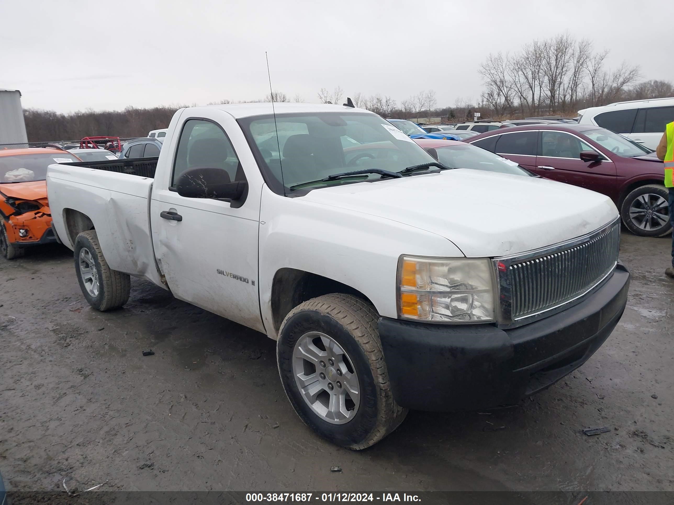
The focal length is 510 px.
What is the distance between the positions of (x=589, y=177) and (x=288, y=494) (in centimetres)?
741

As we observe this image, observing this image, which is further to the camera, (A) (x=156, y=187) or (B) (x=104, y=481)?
(A) (x=156, y=187)

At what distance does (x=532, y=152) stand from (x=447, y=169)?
18.4 ft

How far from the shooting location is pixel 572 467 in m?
2.73

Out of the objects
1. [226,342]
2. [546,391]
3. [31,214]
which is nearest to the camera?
[546,391]

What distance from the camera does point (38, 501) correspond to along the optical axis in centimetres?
260

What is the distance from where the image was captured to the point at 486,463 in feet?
9.14

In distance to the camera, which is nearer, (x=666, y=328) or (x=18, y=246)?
(x=666, y=328)

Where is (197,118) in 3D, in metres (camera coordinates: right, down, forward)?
(-1.05, -1.01, 3.86)

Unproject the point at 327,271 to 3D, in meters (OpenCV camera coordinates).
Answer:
(-0.05, 0.10, 2.71)

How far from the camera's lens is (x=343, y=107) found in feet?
14.4

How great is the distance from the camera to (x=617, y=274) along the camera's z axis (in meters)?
3.31

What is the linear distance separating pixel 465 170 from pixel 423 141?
524 cm

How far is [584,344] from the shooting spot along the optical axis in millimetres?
2695

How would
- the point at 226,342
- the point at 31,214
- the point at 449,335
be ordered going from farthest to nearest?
the point at 31,214 > the point at 226,342 > the point at 449,335

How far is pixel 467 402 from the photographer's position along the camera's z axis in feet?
7.97

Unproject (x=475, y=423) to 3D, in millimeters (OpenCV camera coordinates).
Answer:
(851, 1057, 3166)

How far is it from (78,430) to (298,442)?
4.58 feet

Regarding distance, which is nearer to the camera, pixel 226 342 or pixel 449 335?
pixel 449 335

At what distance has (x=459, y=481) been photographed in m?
2.65

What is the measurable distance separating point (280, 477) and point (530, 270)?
5.47ft

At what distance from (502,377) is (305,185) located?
1627 millimetres

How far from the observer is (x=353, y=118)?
4.11 metres
